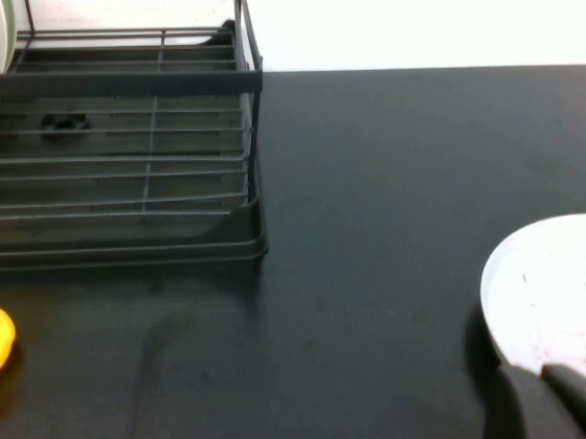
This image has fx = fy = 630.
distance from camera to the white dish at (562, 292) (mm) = 427
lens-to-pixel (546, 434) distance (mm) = 91
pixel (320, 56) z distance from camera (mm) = 714
